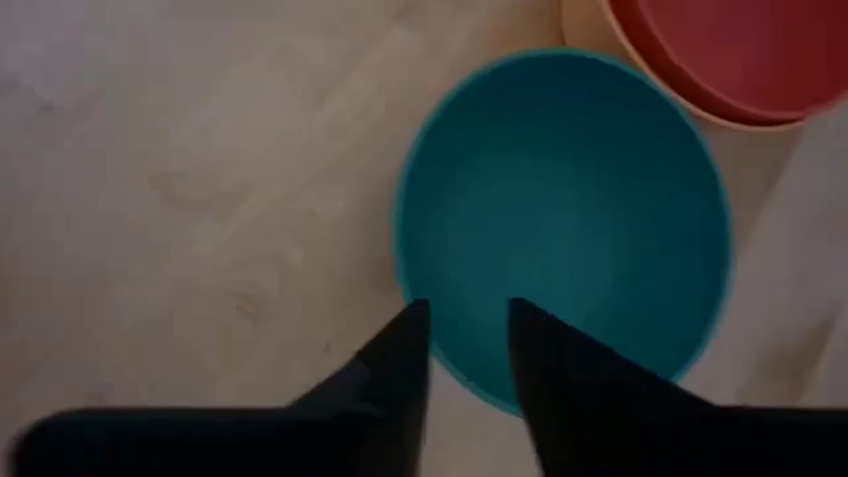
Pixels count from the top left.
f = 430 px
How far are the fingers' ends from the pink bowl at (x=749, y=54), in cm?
Straight-line range from the fingertips to the pink bowl at (x=749, y=54): 22.1 cm.
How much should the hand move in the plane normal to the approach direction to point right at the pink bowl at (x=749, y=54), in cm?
The in-plane displacement from the gripper axis to the pink bowl at (x=749, y=54) amounts to 15.4 cm to the right and 7.1 cm up.
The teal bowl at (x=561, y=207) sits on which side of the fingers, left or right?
To line up with the teal bowl at (x=561, y=207), the gripper must shift right.
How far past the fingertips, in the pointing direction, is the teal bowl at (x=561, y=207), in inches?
The forward offset of the teal bowl at (x=561, y=207) from the gripper's fingertips along the gripper's axis is 4.5 in.
